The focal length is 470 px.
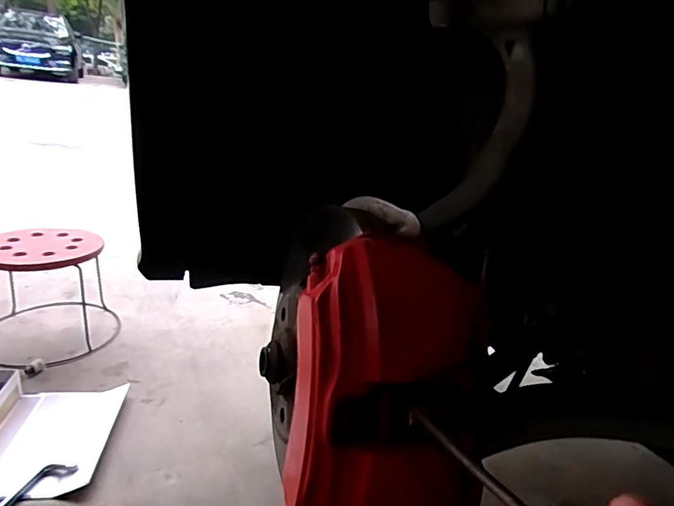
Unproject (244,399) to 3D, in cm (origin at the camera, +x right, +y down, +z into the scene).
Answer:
(-24.3, 38.4, 122.2)

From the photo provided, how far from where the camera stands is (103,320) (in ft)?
5.044

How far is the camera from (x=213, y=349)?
4.688ft

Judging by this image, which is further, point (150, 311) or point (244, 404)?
point (150, 311)

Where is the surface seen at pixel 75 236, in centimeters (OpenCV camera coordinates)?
(-77.4, -4.7, 138.0)

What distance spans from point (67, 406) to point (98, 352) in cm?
26.3

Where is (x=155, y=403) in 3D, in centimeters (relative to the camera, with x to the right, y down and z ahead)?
(-46.2, 38.2, 118.4)

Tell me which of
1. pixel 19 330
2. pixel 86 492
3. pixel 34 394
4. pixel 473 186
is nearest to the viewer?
pixel 473 186

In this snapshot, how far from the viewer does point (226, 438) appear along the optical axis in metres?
1.086

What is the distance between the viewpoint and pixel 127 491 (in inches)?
36.80

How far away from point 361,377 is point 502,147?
0.292 metres

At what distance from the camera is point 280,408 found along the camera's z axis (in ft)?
1.641

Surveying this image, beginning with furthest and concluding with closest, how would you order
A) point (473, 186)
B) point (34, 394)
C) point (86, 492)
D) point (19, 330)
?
1. point (19, 330)
2. point (34, 394)
3. point (86, 492)
4. point (473, 186)

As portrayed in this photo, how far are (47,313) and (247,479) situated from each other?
0.985m

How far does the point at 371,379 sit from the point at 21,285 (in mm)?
1762

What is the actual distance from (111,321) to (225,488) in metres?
0.822

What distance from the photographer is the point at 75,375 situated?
1220mm

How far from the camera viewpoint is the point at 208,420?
3.744ft

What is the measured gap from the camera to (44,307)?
1.525 meters

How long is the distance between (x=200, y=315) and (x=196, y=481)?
2.266ft

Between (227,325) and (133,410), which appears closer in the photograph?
(133,410)

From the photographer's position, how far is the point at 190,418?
1132mm

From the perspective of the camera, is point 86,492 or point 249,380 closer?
point 86,492
